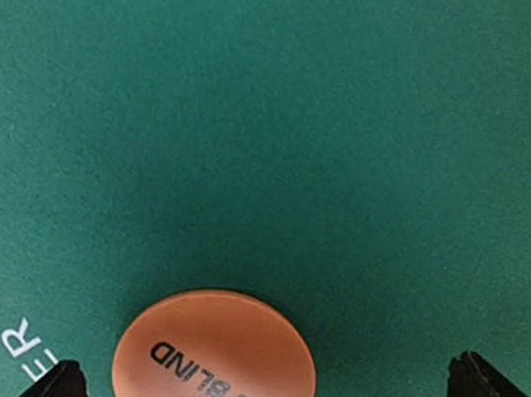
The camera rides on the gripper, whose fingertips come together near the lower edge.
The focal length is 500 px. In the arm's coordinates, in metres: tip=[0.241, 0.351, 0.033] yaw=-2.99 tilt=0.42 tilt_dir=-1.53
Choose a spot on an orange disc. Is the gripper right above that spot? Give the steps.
Orange disc: pixel (213, 377)
Spot straight below the gripper: (266, 358)
Offset right in the image ≈ -0.013 m
Offset up in the image ≈ -0.005 m
Image right, in the arm's axes = (cos(yaw), sin(yaw)) = (cos(-2.99), sin(-2.99)) = (-0.989, -0.151)
Image up, in the arm's axes = (-sin(yaw), cos(yaw)) = (0.151, -0.989)
Move = offset right * image right + offset up * image up = -0.013 * (-0.989, -0.151) + (-0.005) * (0.151, -0.989) = (0.012, 0.007) m
Target = tip + move = (0.241, 0.351) + (0.012, 0.007) = (0.253, 0.358) m
Distance to move = sqrt(0.012^2 + 0.007^2) = 0.014 m
Lined up (within 0.02 m)? 0.014 < 0.02, so yes
